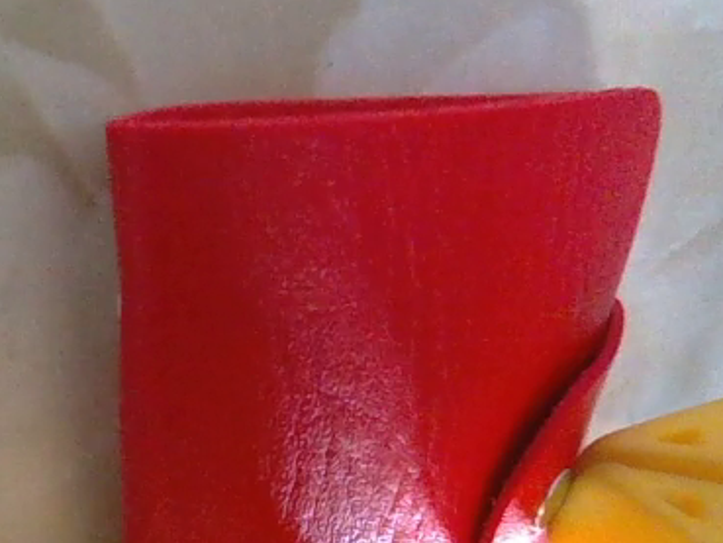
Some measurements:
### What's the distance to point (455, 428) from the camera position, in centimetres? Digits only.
9.6

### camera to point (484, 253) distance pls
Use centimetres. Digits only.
8.9

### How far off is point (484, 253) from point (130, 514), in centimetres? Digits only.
4.8

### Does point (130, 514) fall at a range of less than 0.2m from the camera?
Yes.

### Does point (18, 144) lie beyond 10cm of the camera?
No.

